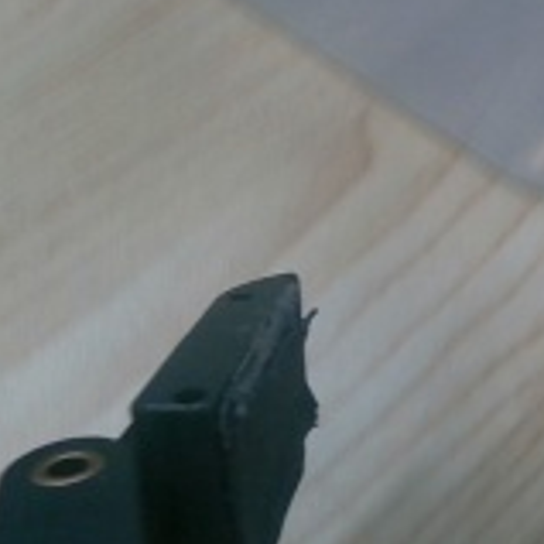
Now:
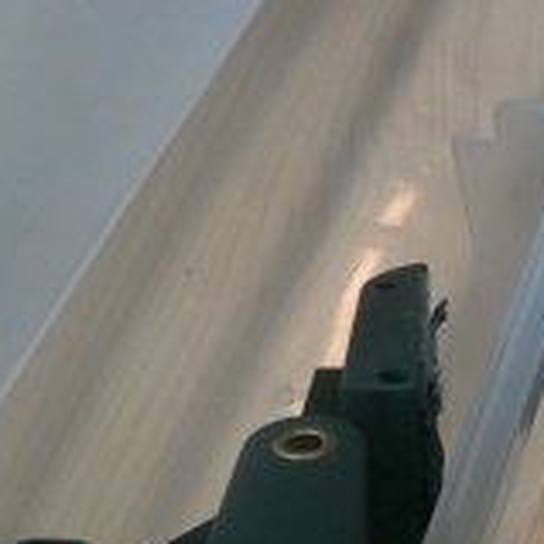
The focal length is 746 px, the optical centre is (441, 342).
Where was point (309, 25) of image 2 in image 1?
out of view
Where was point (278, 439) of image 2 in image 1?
on the gripper
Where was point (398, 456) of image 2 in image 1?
on the gripper
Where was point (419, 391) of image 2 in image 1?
on the gripper
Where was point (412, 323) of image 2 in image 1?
on the gripper
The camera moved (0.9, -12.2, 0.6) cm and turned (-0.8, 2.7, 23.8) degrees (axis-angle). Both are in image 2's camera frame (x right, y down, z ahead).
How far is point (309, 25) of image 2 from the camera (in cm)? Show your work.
Match in image 1: out of view, so can't triangulate
Depth by eye ≈ 25.1 cm
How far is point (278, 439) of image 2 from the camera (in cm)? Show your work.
Match in image 1: it moves with the camera, so can't triangulate
Depth by eye ≈ 7.7 cm
